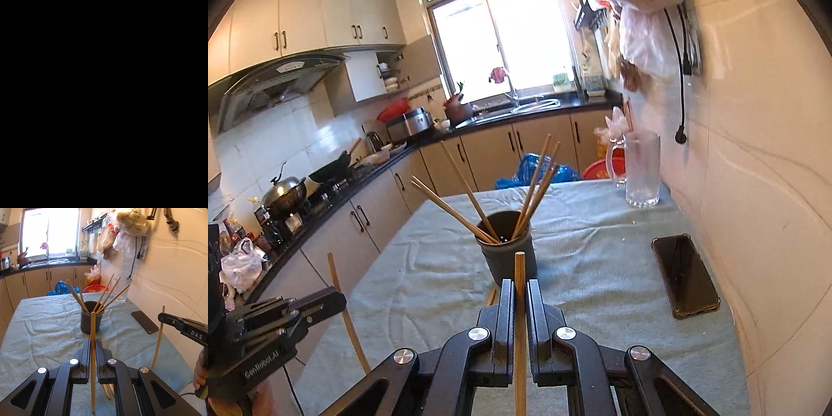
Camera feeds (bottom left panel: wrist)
The z-distance from the camera to the cloth-covered counter at pixel 40,323 is 0.38 m.
The z-distance from the camera to the point at 55,269 is 1.24 m.
The z-distance from the camera to the point at 39,241 is 1.31 m.
